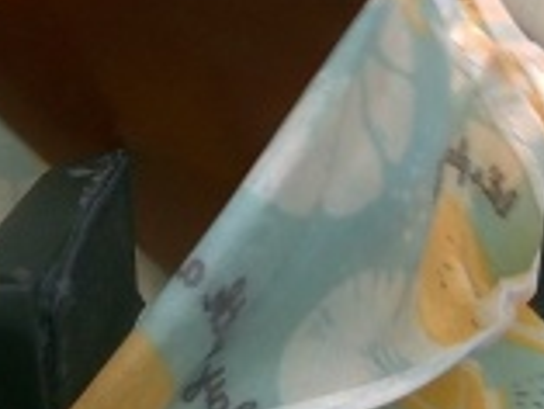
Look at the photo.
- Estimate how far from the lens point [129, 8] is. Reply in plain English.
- The camera is separated from point [129, 8] by 4.0 in.
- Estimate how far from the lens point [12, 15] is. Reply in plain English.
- The camera is separated from point [12, 15] by 3.8 in.
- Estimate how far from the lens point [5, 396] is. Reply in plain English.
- The camera is separated from point [5, 396] by 2.9 in.
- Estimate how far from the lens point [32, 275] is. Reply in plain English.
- The camera is separated from point [32, 275] by 2.8 in.
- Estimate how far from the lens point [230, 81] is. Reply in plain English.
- The camera is separated from point [230, 81] by 3.8 in.
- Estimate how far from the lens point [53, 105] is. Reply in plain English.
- The camera is separated from point [53, 105] by 3.6 in.
